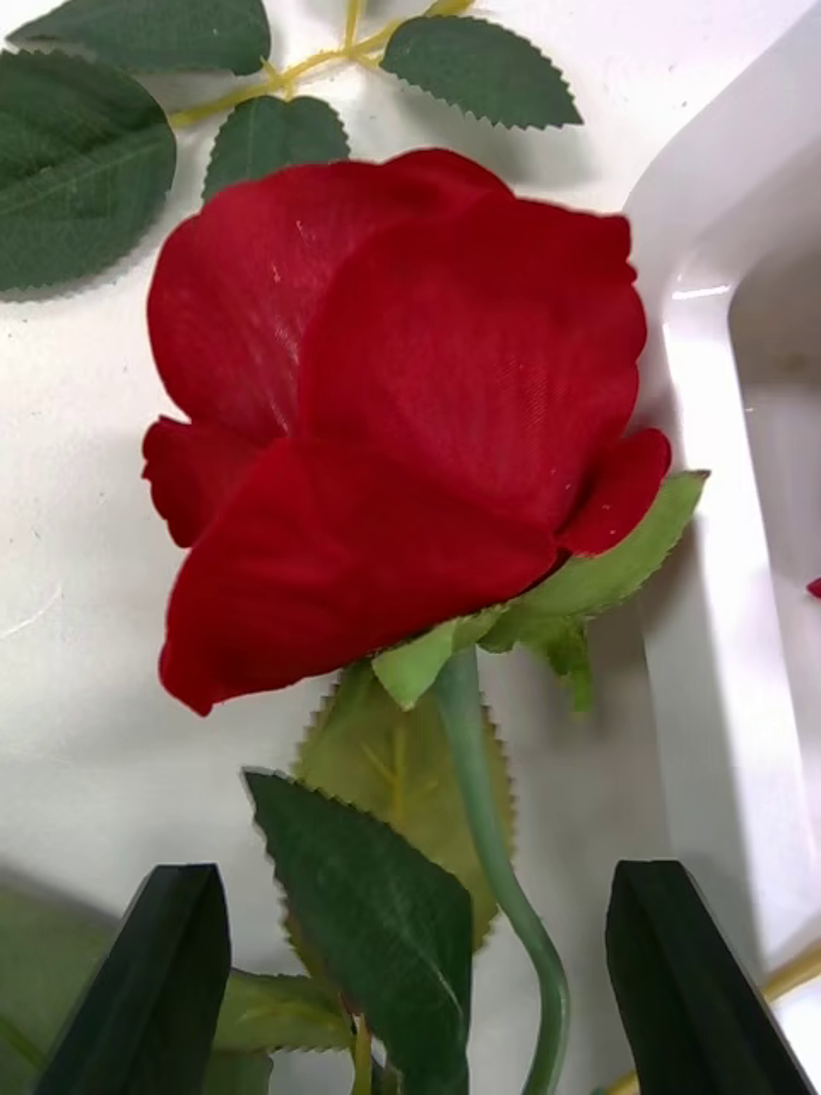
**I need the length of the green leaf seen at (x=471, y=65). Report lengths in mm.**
45 mm end to end.

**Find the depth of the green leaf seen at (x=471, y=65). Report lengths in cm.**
Roughly 14.7 cm from the viewpoint.

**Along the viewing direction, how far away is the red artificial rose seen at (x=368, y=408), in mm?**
About 73 mm from the camera.

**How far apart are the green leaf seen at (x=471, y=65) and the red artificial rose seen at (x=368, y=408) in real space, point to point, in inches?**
Straight line: 4.7 in.

